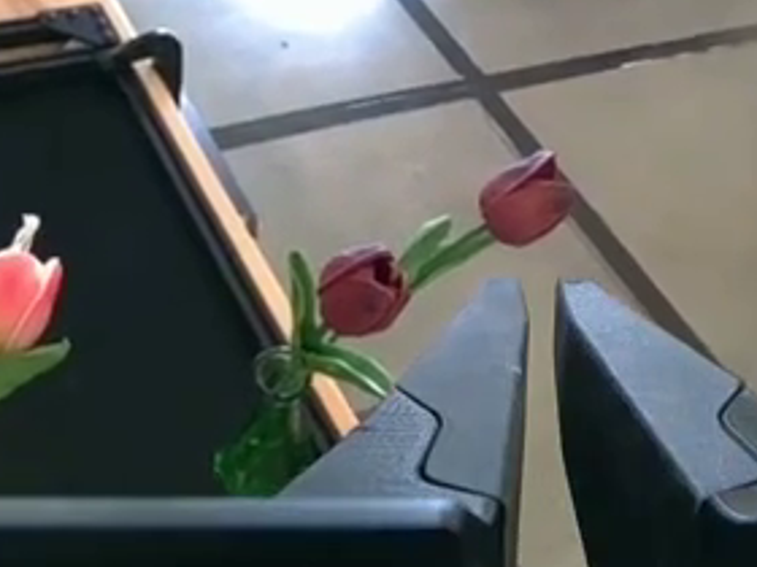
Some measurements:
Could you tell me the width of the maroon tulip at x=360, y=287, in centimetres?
around 3.3 cm
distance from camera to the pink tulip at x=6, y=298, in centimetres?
around 34.7 cm
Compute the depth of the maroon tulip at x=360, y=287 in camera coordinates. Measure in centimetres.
around 33.4 cm
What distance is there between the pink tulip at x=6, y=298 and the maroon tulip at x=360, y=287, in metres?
around 0.142 m
